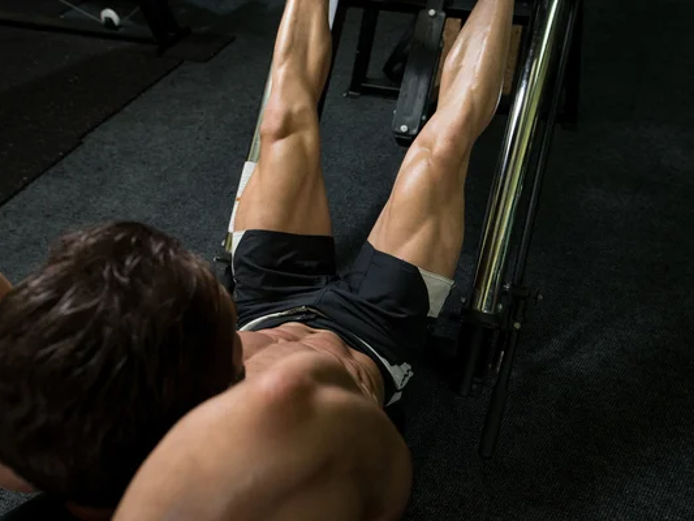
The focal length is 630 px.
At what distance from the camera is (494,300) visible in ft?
3.66

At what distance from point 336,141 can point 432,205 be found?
0.96m

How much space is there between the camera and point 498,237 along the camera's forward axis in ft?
3.76

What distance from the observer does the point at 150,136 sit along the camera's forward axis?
2.10 metres

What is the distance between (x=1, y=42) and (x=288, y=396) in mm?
2843

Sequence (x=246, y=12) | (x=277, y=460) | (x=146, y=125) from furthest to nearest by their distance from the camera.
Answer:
(x=246, y=12) > (x=146, y=125) > (x=277, y=460)

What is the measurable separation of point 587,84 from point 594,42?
363 mm

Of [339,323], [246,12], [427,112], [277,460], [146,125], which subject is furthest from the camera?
[246,12]

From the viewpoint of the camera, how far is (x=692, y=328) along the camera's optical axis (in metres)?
1.37

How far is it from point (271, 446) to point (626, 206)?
5.07 ft

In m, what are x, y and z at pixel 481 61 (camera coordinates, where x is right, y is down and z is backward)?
(0.25, -0.38, -1.18)

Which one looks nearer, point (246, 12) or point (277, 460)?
point (277, 460)

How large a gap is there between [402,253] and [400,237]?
0.03 metres

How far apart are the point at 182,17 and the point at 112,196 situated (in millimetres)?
1387

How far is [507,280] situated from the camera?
149 centimetres

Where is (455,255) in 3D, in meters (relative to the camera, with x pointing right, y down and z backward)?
(0.19, -0.01, -1.11)

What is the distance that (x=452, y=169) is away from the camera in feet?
3.72

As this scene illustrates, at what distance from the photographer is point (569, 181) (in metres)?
1.81

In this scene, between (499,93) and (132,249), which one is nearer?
(132,249)

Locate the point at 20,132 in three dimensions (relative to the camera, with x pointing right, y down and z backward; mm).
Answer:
(-1095, -430, -2120)

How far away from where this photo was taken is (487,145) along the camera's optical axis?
77.3 inches

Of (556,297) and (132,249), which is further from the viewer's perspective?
(556,297)

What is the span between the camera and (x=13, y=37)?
272 cm
